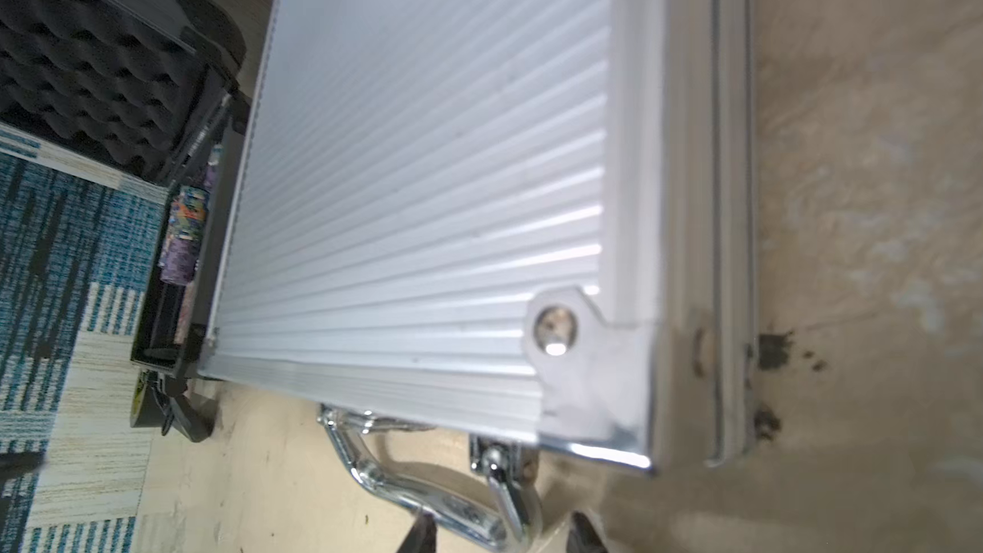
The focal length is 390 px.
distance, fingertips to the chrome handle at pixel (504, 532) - 29 mm
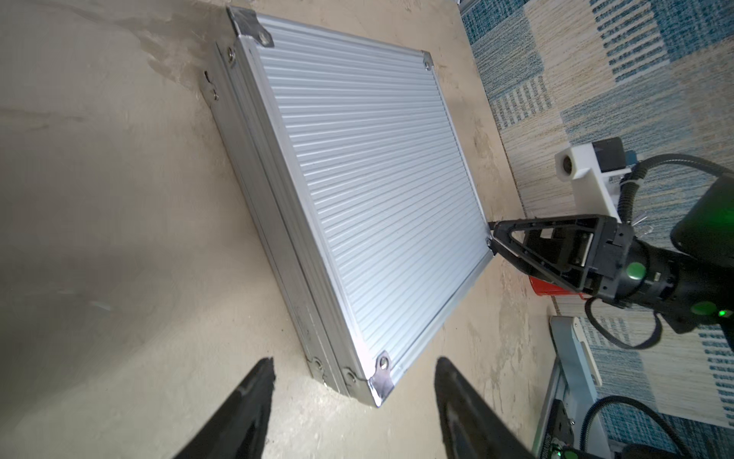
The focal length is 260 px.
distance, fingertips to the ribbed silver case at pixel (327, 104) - 135 mm
